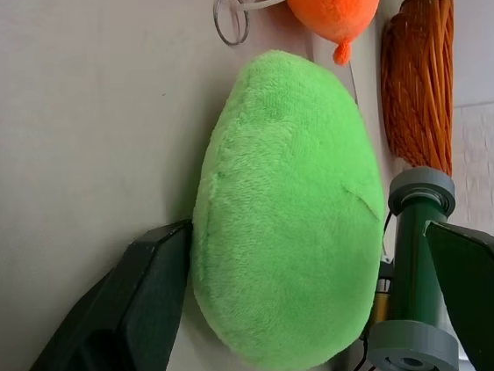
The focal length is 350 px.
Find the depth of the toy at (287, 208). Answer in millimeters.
94 millimeters

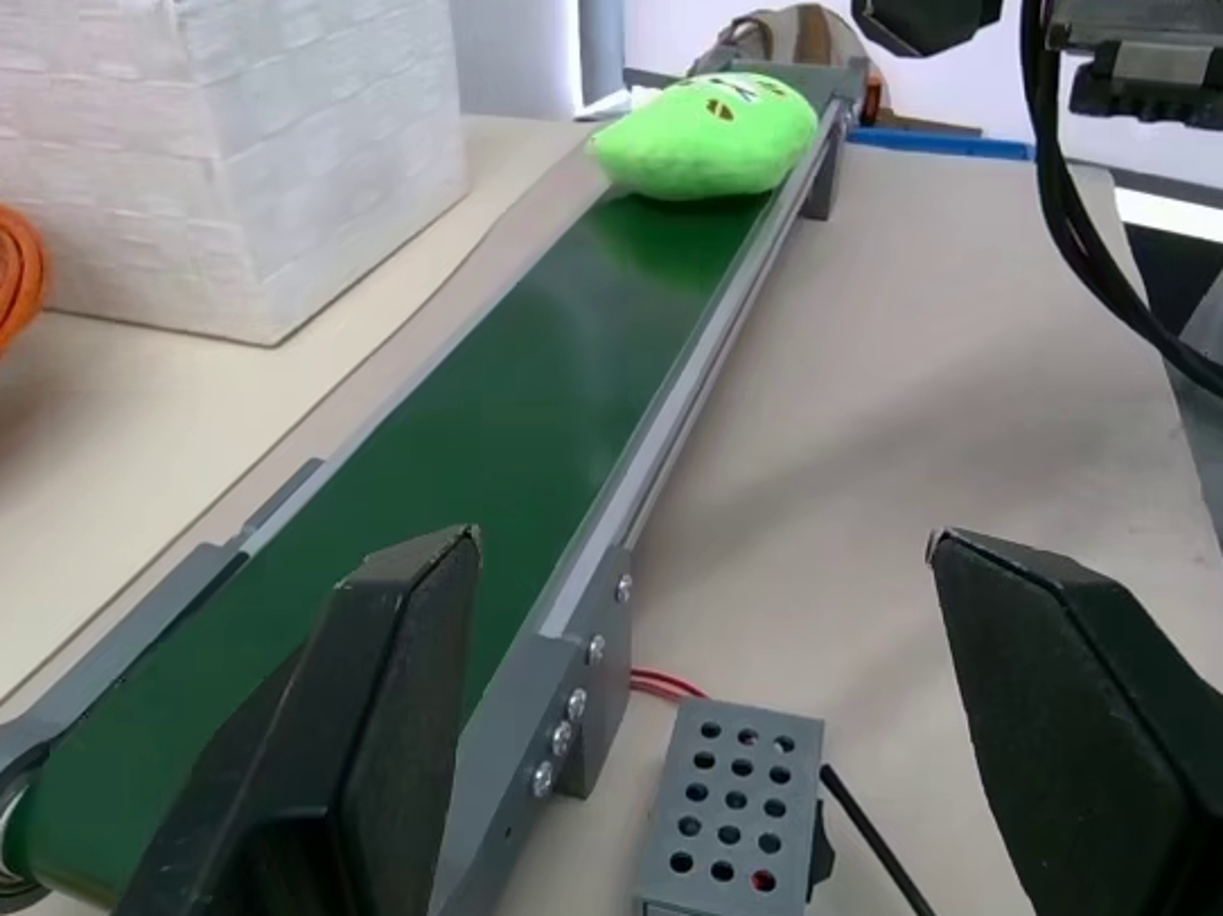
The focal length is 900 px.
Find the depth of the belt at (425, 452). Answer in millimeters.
269 millimeters

